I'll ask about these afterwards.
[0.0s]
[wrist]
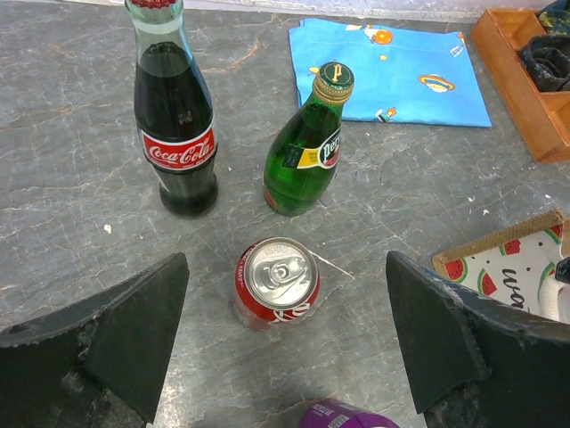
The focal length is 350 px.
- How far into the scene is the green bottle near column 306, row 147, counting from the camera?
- around 28.7 cm
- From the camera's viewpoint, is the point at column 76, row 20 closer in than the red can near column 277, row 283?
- no
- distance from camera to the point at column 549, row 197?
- around 47.8 cm
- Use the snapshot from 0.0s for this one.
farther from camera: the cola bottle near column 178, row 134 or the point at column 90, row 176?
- the point at column 90, row 176
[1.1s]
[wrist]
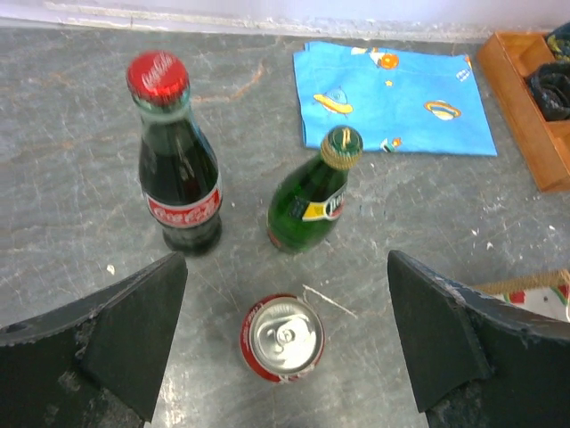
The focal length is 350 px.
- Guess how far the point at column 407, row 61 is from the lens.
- around 52.6 cm
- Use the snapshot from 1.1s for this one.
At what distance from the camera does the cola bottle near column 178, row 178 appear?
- around 21.7 cm
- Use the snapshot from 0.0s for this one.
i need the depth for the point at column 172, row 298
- around 13.0 cm
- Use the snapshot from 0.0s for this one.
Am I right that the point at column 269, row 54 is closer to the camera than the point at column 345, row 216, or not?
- no
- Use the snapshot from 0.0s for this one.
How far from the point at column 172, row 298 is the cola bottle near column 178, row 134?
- around 14.2 cm
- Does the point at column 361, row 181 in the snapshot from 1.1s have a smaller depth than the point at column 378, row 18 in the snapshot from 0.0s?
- yes
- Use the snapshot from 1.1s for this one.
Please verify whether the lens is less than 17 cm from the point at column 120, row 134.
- no
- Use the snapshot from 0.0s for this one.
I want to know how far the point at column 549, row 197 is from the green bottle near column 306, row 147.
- around 39.7 cm
